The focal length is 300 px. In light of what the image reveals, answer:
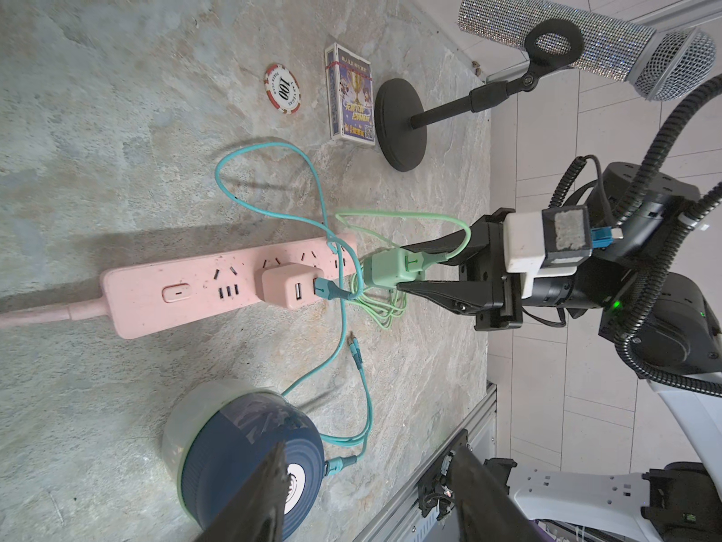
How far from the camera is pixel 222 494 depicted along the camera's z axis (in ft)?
0.555

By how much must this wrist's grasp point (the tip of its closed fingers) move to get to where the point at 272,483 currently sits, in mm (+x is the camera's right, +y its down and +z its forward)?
(-26, -4, -17)

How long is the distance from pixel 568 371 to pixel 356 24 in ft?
2.573

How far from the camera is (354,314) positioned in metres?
0.391

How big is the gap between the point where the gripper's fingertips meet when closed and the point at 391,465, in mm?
442

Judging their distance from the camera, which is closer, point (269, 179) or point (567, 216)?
point (567, 216)

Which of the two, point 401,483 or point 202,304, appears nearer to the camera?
point 202,304

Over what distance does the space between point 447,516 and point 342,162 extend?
2.240 feet

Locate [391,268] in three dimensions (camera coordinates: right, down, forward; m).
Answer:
(0.030, -0.001, 0.290)

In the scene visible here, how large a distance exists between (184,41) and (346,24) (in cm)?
19.9

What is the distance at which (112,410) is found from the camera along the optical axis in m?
0.213

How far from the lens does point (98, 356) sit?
20.7 centimetres

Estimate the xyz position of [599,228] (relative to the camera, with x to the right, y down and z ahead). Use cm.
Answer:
(17.2, -2.8, 21.3)

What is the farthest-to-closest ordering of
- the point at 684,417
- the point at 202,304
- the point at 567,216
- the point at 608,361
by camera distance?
the point at 608,361 → the point at 684,417 → the point at 202,304 → the point at 567,216

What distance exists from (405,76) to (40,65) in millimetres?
399

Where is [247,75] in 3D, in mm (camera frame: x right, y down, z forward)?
(-100, -161, 278)

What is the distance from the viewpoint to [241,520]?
0.063m

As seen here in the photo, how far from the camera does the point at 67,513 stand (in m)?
0.196

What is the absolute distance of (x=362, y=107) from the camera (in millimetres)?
366

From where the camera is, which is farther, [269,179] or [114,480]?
[269,179]

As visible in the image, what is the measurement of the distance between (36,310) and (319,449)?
0.191 meters

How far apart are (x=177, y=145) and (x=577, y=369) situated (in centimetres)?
85.1

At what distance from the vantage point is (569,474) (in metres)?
0.436

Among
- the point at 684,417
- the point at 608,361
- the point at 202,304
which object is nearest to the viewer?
the point at 202,304

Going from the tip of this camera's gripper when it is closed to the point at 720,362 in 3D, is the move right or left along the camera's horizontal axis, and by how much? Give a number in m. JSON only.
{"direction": "right", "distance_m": 0.309}

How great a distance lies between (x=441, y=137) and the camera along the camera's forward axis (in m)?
0.540

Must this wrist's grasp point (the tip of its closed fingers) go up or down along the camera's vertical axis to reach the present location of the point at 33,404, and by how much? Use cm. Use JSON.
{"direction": "down", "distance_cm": 2.1}
